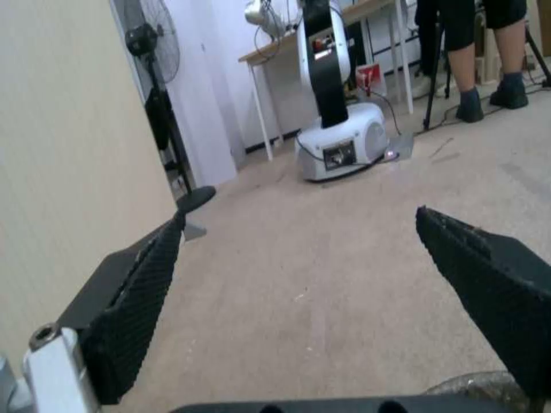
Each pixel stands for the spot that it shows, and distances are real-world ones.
spatial distance the spot at (236, 185) to the spot at (340, 178) - 1.05 m
spatial distance the spot at (433, 127) to the spot at (377, 173) - 0.53 m
spatial distance the spot at (285, 246) to the spot at (515, 155) - 1.00 m
the spot at (340, 178) depth - 1.65 m
the spot at (139, 28) observed depth - 1.97 m
which nearer the spot at (236, 185) vs the spot at (285, 246) - the spot at (285, 246)
camera range to the spot at (377, 173) - 1.52 m
